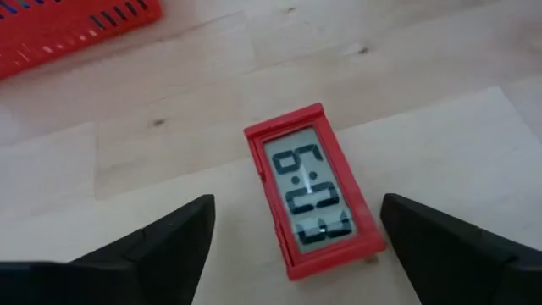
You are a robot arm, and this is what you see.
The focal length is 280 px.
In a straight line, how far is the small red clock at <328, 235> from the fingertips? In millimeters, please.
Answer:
about 20 mm
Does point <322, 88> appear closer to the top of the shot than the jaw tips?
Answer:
yes
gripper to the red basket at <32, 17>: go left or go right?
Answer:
left
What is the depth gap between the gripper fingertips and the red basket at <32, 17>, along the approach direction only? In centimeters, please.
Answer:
about 6.0 cm
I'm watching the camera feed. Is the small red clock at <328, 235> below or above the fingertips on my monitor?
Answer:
below
